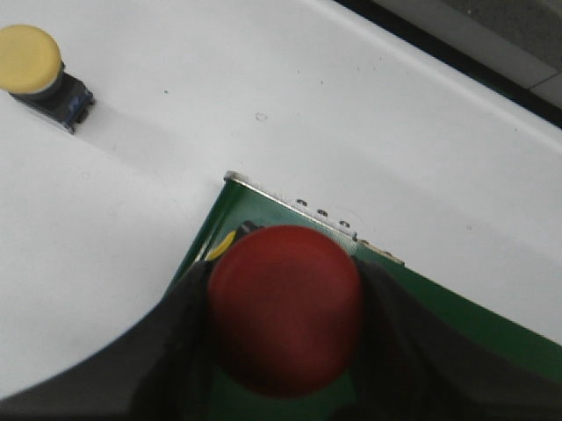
<question>If the yellow button at <30, 54> stays put and the red button at <285, 302> is nudged so they separate, which way is the red button at <285, 302> nudged, right or left, as the camera sees it?</question>
<answer>right</answer>
<question>Suppose someone stood far beyond both objects, looking straight back toward the camera. Which would be nearer to them, the yellow button at <30, 54> or the red button at <285, 302>?</question>
<answer>the yellow button</answer>
<question>Sliding the yellow button at <30, 54> straight sideways in the image until it meets the red button at <285, 302>, which direction would it travel: right or left?</question>
<answer>right</answer>
<question>If the picture loses rows of pixels from its top, does the yellow button at <30, 54> outlast the red button at <285, 302>?</question>
<answer>no</answer>
